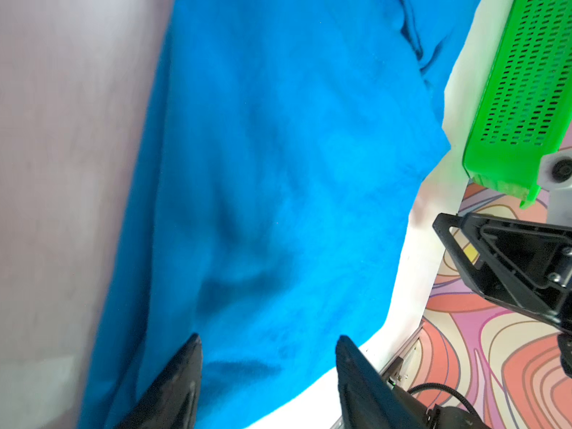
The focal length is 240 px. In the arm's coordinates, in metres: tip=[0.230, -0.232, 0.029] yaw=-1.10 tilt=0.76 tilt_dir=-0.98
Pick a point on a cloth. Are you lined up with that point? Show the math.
Cloth: pixel (276, 168)
Going straight down, the gripper lands at: (237, 325)
Gap right in the picture: about 0.019 m
Gap up in the picture: about 0.062 m
Picture right, in the arm's axes = (cos(yaw), sin(yaw)) = (cos(-1.10), sin(-1.10)) = (0.454, -0.891)
Picture up, in the arm's axes = (-sin(yaw), cos(yaw)) = (0.891, 0.454)
Move = gap right * picture right + gap up * picture up = 0.019 * (0.454, -0.891) + 0.062 * (0.891, 0.454) = (0.064, 0.011) m
New position = tip + move = (0.230, -0.232) + (0.064, 0.011) = (0.294, -0.221) m
Distance to move = sqrt(0.064^2 + 0.011^2) = 0.065 m
Lined up (within 0.02 m)? 0.065 >= 0.02, so no
